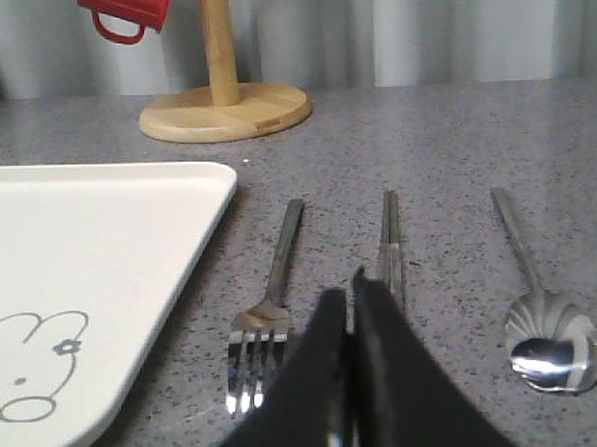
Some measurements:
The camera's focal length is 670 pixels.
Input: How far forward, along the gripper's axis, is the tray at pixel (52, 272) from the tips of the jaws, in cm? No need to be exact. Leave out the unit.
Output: 21
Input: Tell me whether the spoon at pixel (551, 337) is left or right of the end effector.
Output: right
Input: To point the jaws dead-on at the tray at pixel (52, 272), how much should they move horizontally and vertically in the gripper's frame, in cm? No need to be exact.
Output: 16 to the left; 11 down
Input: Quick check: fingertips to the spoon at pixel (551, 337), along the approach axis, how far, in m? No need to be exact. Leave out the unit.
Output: 0.13
